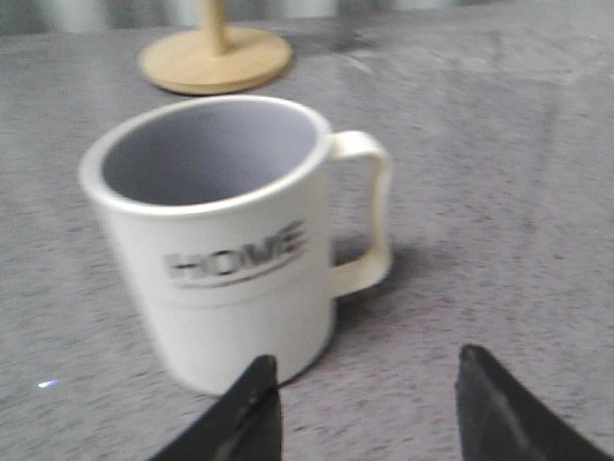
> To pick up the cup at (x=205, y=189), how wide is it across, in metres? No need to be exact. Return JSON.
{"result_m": 0.11}
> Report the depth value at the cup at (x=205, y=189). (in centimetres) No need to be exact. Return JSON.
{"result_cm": 24}
